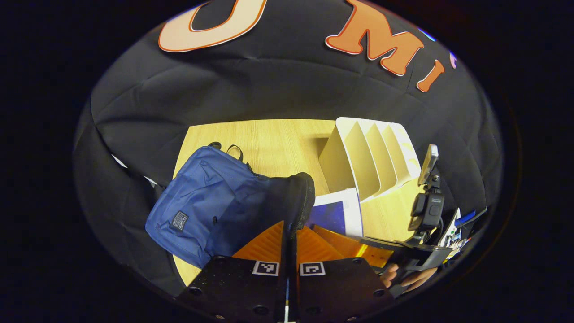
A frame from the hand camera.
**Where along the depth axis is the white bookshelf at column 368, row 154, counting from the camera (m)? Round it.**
The camera is 0.37 m from the white bookshelf at column 368, row 154.

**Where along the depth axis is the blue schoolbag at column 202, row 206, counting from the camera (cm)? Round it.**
Its depth is about 26 cm.

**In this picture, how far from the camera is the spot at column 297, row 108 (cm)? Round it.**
The camera is 53 cm from the spot at column 297, row 108.

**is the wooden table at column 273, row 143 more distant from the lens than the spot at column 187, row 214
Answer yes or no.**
Yes.

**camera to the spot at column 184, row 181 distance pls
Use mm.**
Roughly 263 mm from the viewpoint.

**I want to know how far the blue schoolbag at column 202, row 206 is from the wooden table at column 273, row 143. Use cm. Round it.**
It's about 36 cm.

